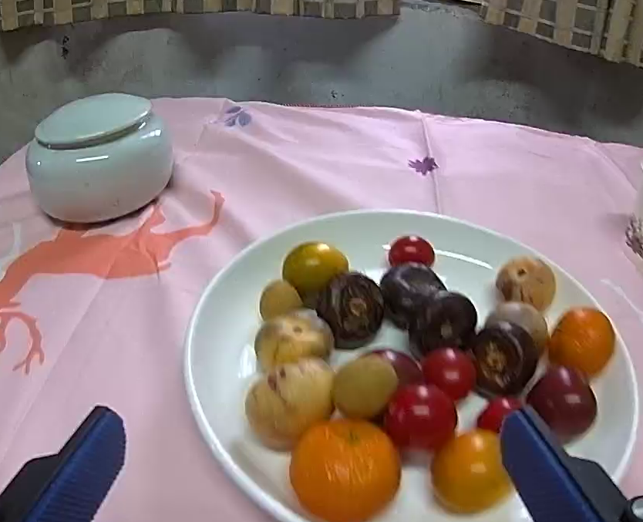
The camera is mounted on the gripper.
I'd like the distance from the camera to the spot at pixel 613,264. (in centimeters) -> 36
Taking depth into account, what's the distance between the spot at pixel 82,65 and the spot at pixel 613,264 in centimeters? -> 112
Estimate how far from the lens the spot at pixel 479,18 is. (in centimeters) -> 89
